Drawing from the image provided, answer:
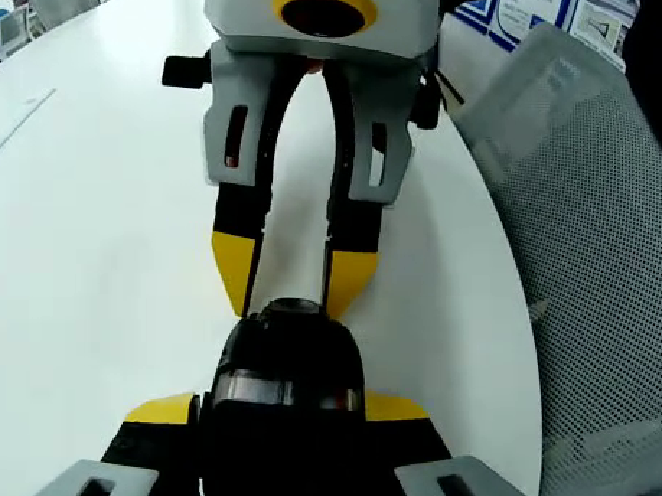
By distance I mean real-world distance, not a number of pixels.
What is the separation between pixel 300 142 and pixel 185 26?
0.474 meters

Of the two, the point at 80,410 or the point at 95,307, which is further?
the point at 95,307

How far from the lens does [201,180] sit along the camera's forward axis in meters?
0.214

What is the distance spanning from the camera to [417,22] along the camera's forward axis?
0.222 feet

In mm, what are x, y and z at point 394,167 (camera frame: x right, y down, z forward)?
(29, -35, 132)

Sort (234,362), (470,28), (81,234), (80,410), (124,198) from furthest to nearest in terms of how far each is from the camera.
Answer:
1. (470,28)
2. (124,198)
3. (81,234)
4. (80,410)
5. (234,362)

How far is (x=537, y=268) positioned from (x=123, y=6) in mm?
1315

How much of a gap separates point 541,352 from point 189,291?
273mm

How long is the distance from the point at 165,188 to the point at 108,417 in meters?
0.166

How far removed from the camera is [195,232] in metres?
0.188

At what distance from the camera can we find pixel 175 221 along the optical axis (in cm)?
19.0

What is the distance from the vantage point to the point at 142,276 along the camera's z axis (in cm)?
16.2

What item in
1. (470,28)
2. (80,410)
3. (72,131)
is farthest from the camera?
(470,28)

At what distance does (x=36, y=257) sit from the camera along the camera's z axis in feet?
0.480

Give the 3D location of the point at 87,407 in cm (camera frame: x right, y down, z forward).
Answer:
(-12.9, 9.0, 11.1)

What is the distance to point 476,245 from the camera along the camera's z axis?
0.232 metres

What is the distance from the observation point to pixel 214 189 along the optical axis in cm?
21.1

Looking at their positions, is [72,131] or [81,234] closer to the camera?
[81,234]

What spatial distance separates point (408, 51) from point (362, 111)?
42 mm

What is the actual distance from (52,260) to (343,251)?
7.88 inches

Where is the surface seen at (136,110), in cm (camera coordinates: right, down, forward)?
(-20.5, -15.0, 25.6)

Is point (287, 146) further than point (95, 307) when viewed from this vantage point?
Yes

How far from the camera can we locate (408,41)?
76mm
